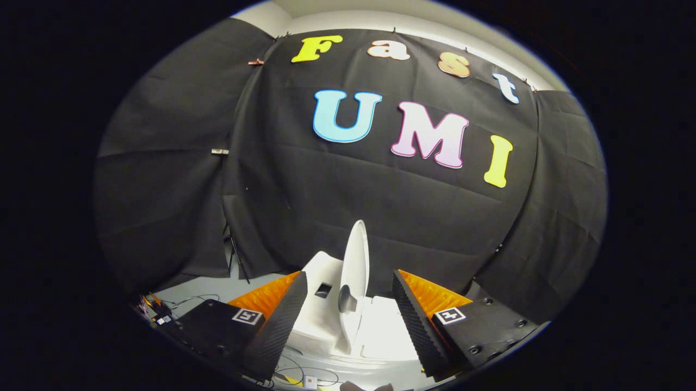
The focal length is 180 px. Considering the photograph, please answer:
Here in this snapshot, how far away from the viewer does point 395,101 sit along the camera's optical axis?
735 millimetres

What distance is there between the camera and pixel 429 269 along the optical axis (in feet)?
3.109

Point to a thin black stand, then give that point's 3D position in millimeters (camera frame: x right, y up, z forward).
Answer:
[234, 251], at (-893, -458, 1037)

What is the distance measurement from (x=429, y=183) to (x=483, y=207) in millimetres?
378

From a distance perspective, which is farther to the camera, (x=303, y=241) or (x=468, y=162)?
(x=303, y=241)

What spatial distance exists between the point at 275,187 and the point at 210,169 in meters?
0.442

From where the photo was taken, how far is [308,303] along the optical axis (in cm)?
39.5

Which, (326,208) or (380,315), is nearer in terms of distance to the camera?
(380,315)

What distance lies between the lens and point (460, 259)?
2.927 feet

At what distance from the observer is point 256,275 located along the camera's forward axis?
42.41 inches

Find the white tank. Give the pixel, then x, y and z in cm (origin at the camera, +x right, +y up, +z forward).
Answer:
(321, 271), at (-11.1, -29.3, 55.1)

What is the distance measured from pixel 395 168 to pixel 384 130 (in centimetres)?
22.1

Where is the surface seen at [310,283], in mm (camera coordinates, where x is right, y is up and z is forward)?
(-134, -309, 482)

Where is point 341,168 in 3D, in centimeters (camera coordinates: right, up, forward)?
(-6.0, 17.2, 87.4)

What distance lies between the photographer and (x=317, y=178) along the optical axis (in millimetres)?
907

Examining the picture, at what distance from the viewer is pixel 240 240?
3.184ft

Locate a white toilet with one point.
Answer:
[380, 331]

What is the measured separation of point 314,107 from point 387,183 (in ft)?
2.008

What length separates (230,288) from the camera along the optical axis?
0.862 meters

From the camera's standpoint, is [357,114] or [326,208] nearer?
[357,114]
